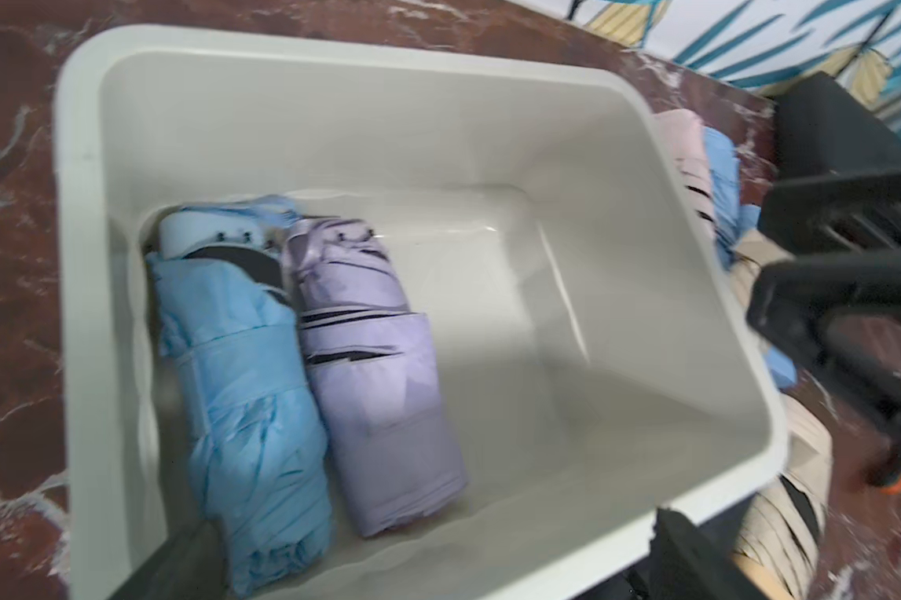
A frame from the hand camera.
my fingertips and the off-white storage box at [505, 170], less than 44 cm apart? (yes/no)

Yes.

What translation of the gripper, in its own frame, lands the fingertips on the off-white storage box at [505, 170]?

4.9 cm to the right / 3.7 cm down / 27.8 cm forward.

